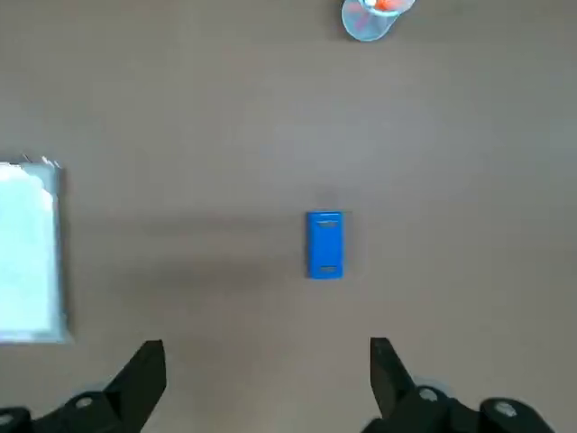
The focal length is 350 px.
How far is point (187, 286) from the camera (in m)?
0.59
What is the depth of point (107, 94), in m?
0.55
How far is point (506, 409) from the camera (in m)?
0.09
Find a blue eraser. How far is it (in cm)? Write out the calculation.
Location: (325, 244)
Edges: (325, 211), (325, 279)
Size in the image = 279 - 211 = 68 px
Real size ≈ 11.0 cm
Distance from the camera = focal length · real size / size in the image = 350 · 11.0 / 68 = 56.6 cm
